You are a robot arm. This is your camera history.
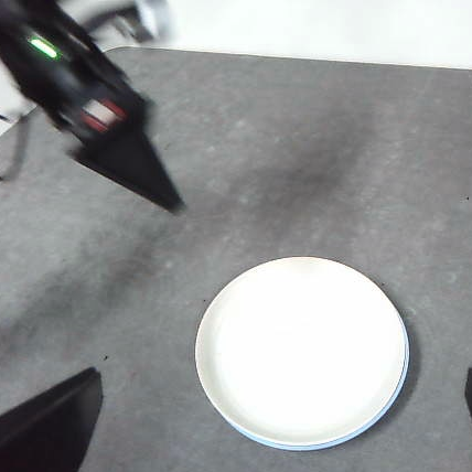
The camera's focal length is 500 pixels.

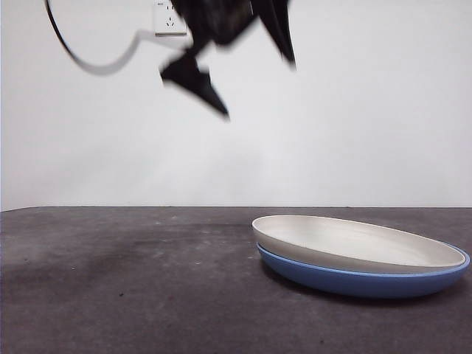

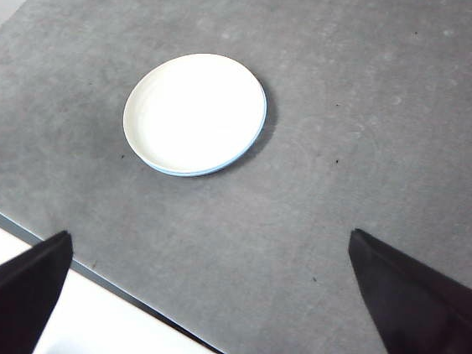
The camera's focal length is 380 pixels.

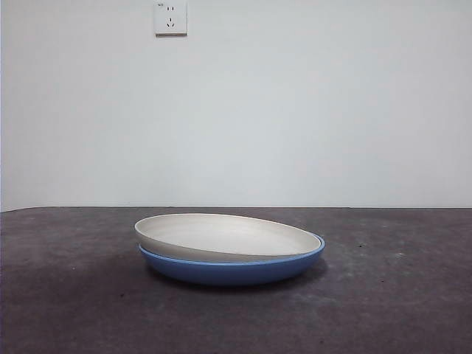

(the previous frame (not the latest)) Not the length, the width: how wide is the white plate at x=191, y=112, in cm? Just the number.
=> 20
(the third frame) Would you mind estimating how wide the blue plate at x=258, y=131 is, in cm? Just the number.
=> 20
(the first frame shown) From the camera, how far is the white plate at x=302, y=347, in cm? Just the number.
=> 51
